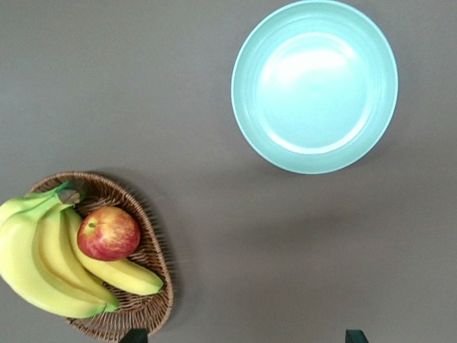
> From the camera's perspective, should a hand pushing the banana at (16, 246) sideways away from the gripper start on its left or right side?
Right
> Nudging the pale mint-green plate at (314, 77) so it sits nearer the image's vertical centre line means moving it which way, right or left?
Left
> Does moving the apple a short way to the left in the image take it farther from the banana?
No
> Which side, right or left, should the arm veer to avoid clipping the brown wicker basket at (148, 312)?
Right
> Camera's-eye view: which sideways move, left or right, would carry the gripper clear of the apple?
Right
